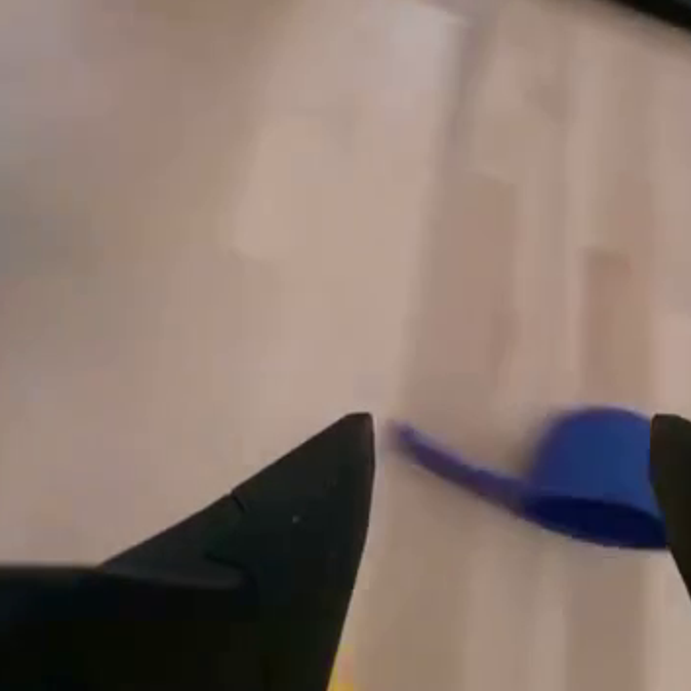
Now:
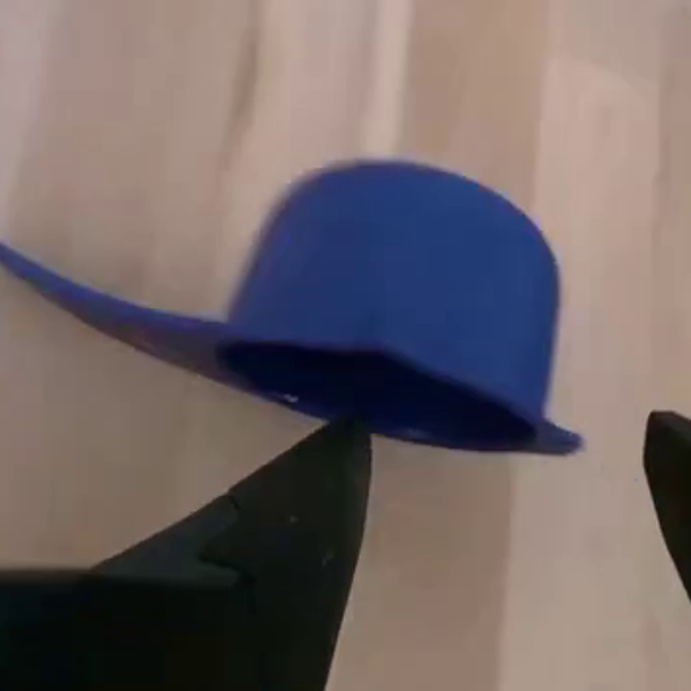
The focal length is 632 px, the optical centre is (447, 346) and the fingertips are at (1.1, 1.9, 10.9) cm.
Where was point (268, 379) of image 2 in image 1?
[554, 517]
